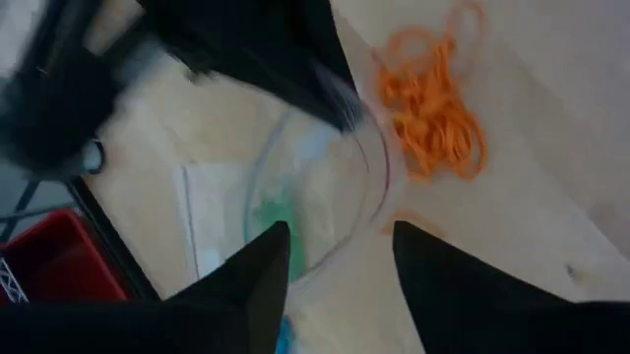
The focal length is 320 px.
the surface at (194, 48) depth = 11 centimeters
measured depth of the surface at (497, 148) = 29 centimeters
range to the surface at (592, 248) = 27 centimeters
the surface at (592, 248) distance from the surface at (457, 139) = 15 centimeters
the surface at (498, 23) distance from lens = 27 centimeters
point-to-point distance the surface at (498, 23)–the surface at (421, 111) = 10 centimeters
